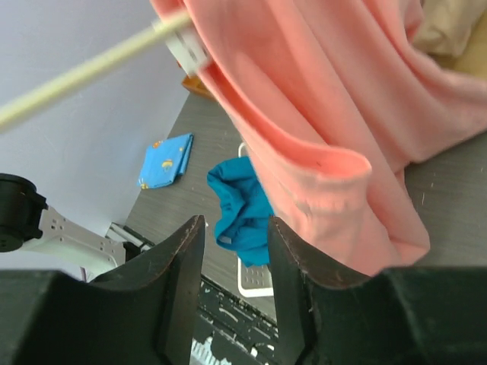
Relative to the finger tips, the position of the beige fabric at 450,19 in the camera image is higher.
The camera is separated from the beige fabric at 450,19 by 0.386 metres.
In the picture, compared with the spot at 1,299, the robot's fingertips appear higher.
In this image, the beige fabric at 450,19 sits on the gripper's right.
